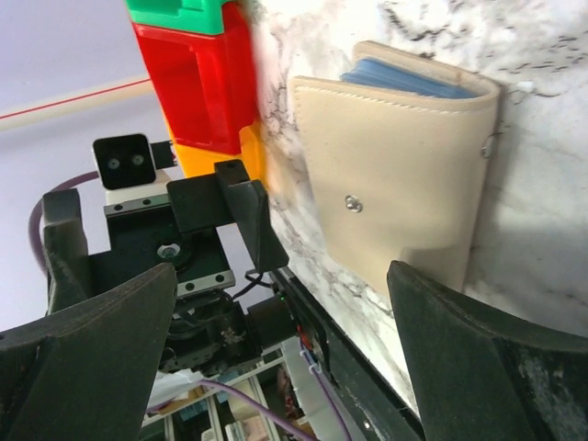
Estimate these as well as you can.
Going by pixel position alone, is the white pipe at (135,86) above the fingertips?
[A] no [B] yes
B
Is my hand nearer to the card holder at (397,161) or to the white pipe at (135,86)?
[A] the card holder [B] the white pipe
A
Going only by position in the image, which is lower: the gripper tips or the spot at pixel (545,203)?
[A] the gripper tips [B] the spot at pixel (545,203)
A
